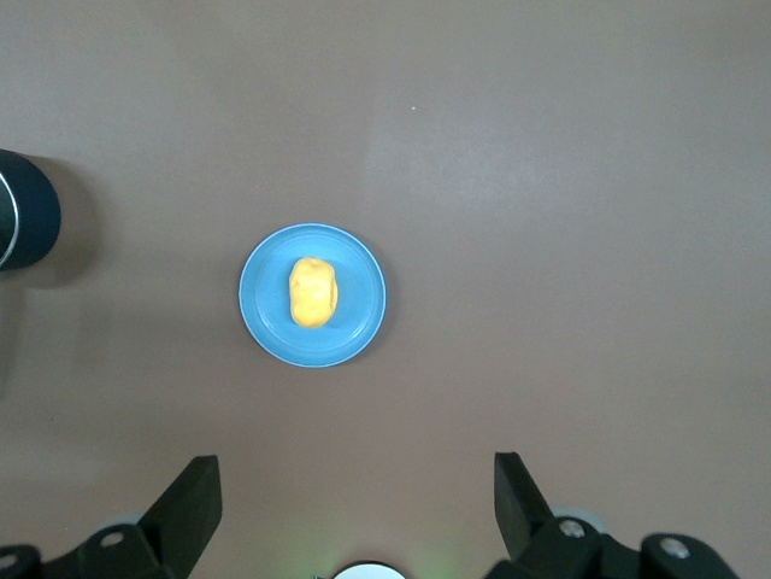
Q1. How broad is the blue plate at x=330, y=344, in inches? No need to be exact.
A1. Best guess: 8in.

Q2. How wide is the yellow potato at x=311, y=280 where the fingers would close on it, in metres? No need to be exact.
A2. Maybe 0.06m.

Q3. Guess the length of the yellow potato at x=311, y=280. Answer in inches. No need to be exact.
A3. I'd guess 4in.

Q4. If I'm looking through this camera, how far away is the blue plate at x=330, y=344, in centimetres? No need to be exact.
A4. Close to 66cm.

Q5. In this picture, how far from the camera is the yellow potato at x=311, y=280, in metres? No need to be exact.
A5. The depth is 0.60m.

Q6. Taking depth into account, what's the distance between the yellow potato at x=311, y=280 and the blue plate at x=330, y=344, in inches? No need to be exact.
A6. Close to 4in.

